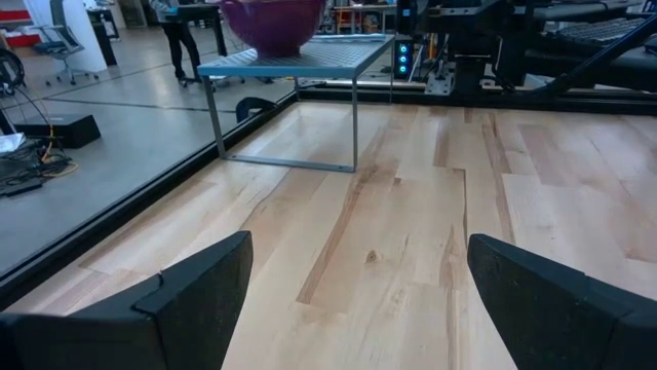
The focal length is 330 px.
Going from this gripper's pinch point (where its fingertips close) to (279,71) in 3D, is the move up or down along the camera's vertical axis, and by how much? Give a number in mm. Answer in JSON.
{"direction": "up", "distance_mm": 200}

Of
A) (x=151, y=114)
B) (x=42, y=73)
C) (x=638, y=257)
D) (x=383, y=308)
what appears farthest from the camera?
(x=42, y=73)

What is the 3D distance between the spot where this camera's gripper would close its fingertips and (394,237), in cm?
31.8

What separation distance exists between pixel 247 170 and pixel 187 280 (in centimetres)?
52.1

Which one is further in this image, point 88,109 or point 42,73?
point 42,73

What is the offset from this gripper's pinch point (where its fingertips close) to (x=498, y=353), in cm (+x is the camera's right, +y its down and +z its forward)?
(13.9, 12.9, 18.5)

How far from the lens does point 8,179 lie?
2.04m

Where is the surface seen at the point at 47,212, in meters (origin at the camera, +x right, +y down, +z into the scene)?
(-1.490, 0.127, 1.726)

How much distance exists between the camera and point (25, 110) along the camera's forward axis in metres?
2.71

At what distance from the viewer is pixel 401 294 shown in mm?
349

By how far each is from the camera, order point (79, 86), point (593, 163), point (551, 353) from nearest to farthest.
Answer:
point (551, 353) < point (593, 163) < point (79, 86)

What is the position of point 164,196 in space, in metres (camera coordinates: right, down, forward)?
(-0.266, 0.014, 0.528)

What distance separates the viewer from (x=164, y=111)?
270.1 cm

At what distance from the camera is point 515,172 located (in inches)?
21.09

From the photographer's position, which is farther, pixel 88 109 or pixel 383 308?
pixel 88 109

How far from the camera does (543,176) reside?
0.52m

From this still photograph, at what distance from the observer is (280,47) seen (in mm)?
558

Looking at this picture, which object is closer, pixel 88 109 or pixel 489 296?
pixel 489 296

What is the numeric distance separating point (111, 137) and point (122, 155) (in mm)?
364

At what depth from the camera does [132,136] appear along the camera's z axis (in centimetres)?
237.7

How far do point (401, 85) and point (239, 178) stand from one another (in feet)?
1.69

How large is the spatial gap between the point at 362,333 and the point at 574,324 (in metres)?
0.28

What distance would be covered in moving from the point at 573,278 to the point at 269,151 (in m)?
0.61

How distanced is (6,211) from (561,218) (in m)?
2.44

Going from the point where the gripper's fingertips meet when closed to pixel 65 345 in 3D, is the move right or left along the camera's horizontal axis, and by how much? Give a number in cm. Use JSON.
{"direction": "left", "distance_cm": 4.3}

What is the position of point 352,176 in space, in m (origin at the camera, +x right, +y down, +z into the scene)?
(0.034, -0.019, 0.538)

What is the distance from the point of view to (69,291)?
372mm
